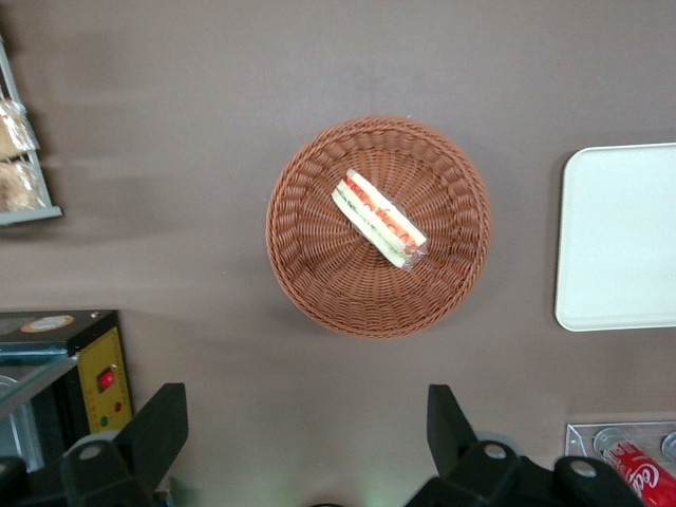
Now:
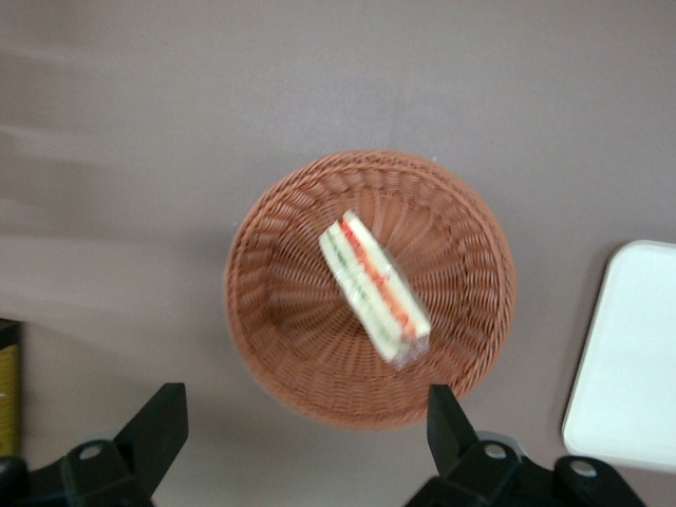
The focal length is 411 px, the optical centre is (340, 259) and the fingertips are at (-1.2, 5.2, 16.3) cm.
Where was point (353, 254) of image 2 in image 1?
[359, 199]
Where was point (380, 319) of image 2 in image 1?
[388, 241]
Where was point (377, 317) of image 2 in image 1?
[385, 240]
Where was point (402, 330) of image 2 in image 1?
[405, 244]
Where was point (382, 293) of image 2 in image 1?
[386, 221]
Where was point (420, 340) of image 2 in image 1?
[420, 248]
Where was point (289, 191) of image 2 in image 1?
[302, 163]
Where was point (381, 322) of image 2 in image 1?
[389, 243]
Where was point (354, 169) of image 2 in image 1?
[347, 136]
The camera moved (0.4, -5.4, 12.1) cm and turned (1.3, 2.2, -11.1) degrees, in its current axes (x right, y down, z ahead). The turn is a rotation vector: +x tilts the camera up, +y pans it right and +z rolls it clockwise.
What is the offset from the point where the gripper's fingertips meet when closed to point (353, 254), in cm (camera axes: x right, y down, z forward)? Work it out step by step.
In image 1: (359, 199)
Lens distortion: small
Without the rotation = (359, 199) rotated by (-1.3, -2.2, 11.1) degrees = (354, 212)
Shift in y = 212 - 254 = -42 px
Pixels from centre = 212 - 259 = -47 px
Depth = (focal length × move down - pixels from centre × move ahead) / shift = (411 × (-5.4) - (-47) × 12.1) / (-42) = (-2219.4 - (-568.7)) / (-42) = -1650.7 / (-42) = 39.3 cm
Right of the camera = (x - centre x) × depth / focal length = (353 - 340) × 39.3 / 411 = 1.2 cm
Down from the camera = (y - centre y) × depth / focal length = (254 - 259) × 39.3 / 411 = -0.5 cm
From the fingertips = (right, down, depth) - fingertips = (1.2, -0.5, 39.3) - (-1.2, 5.2, 16.3) = (2.4, -5.7, 23.0) cm
Would the fingertips close on that exact spot? no
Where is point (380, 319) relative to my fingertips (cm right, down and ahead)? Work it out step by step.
In image 1: (388, 241)
Lens distortion: small
Without the rotation = (388, 241) rotated by (-1.3, -2.2, 11.1) degrees = (374, 258)
Shift in y = 258 - 319 = -61 px
Pixels from centre = 258 - 259 = -1 px
Depth = (focal length × move down - pixels from centre × move ahead) / shift = (411 × (-5.4) - (-1) × 12.1) / (-61) = (-2219.4 - (-12.1)) / (-61) = -2207.3 / (-61) = 36.2 cm
Right of the camera = (x - centre x) × depth / focal length = (380 - 340) × 36.2 / 411 = 3.5 cm
Down from the camera = (y - centre y) × depth / focal length = (319 - 259) × 36.2 / 411 = 5.3 cm
From the fingertips = (right, down, depth) - fingertips = (3.5, 5.3, 36.2) - (-1.2, 5.2, 16.3) = (4.7, 0.1, 19.9) cm
Would the fingertips close on that exact spot? no
